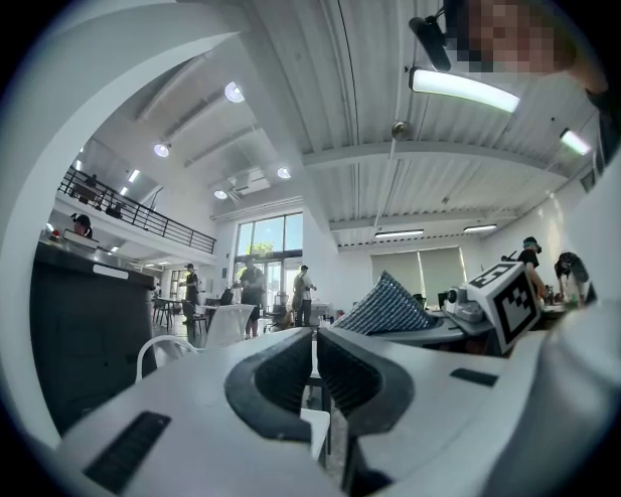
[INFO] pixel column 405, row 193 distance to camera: 2.306 m
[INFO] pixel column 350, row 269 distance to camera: 4.510 m
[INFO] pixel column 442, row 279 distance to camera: 3.646 m
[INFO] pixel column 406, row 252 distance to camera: 4.234 m
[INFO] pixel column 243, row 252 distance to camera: 5.815 m
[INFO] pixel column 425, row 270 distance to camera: 3.908 m
